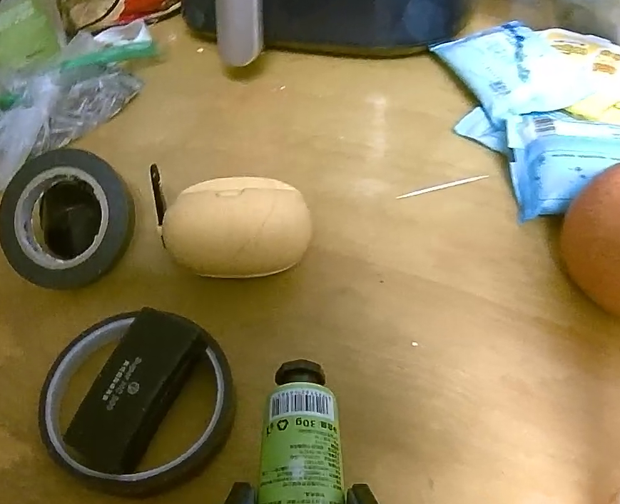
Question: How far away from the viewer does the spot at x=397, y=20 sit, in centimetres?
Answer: 39.7 centimetres.

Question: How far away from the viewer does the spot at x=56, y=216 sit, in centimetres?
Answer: 26.7 centimetres.

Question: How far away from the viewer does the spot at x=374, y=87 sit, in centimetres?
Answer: 39.4 centimetres.

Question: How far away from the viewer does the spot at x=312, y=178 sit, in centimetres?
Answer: 31.8 centimetres.

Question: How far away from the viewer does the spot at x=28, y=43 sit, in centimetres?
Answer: 42.8 centimetres.

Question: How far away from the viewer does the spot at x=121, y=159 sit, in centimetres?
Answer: 35.1 centimetres.

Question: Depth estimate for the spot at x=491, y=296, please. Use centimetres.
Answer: 25.0 centimetres.

